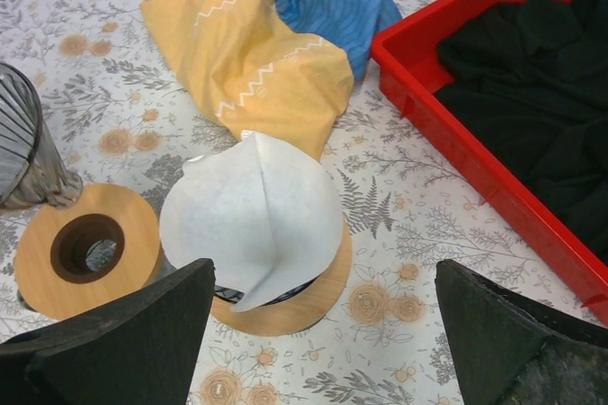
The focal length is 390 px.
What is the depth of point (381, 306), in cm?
41.0
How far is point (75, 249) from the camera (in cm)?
33.4
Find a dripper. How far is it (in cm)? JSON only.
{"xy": [7, 133], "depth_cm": 25.8}
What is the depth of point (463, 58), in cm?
48.5
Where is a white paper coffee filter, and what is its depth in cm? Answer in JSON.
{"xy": [251, 214], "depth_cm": 21.7}
